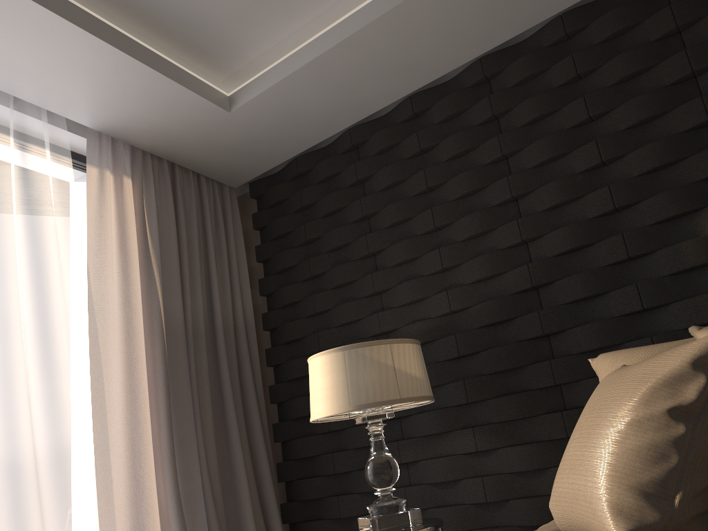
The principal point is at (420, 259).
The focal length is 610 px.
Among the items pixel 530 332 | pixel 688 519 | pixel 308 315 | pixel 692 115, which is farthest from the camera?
pixel 308 315

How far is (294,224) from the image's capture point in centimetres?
336

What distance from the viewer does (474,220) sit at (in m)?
2.67

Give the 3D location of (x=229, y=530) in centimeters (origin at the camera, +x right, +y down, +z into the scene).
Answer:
(-90, 128, 286)

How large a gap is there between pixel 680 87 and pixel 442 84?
110 cm

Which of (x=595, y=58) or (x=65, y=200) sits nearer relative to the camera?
(x=595, y=58)

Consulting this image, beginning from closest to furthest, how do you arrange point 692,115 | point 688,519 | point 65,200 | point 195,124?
point 688,519
point 692,115
point 65,200
point 195,124

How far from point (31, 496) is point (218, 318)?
1176 millimetres

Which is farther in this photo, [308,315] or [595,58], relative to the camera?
[308,315]

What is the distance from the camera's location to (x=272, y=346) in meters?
3.35

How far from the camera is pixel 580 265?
241 centimetres

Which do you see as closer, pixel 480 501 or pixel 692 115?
pixel 692 115

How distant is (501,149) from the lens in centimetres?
266

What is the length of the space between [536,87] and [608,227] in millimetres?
715

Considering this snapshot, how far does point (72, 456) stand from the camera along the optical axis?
234cm

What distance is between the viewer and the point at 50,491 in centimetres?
227

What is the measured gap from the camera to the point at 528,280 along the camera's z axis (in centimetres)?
249

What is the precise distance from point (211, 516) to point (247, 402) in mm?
622

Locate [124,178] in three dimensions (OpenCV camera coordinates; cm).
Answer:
(-141, -38, 289)

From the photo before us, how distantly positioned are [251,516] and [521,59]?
2408 mm

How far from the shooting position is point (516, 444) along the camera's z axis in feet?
8.06

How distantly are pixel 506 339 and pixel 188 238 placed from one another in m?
1.78

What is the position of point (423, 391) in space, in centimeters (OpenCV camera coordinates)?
(1, 47, 216)
